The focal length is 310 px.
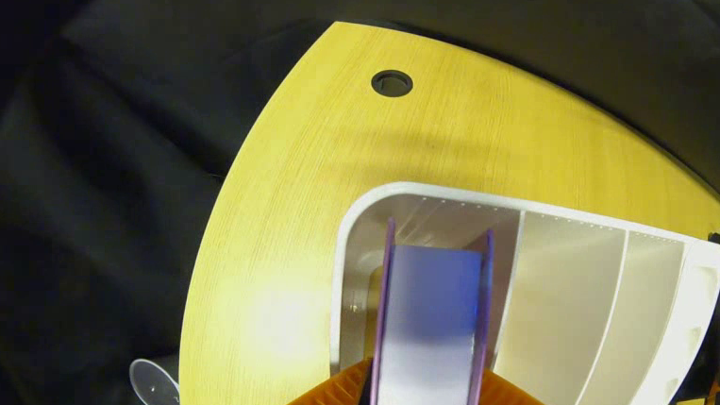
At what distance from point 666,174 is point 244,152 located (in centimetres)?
71.9

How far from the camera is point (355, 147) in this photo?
34.4 cm

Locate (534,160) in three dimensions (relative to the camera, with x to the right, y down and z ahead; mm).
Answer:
(229, -72, 355)

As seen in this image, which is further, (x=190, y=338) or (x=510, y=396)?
(x=190, y=338)

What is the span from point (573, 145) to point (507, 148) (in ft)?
0.411

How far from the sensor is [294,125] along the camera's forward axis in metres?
0.347

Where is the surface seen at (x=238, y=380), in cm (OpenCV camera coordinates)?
(-14.6, 20.6, 25.6)

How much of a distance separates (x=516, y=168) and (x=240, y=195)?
0.335m

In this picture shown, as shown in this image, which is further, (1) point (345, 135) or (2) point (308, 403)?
(1) point (345, 135)

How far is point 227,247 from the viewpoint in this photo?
30.0 centimetres

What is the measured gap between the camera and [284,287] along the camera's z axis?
0.955 ft

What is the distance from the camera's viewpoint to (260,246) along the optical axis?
30.2cm

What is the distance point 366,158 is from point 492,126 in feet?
0.579

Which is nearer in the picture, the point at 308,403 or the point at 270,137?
the point at 308,403

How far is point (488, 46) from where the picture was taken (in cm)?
35.6

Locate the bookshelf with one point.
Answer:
(573,313)

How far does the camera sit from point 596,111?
14.79 inches

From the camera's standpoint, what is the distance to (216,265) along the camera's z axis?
0.294m
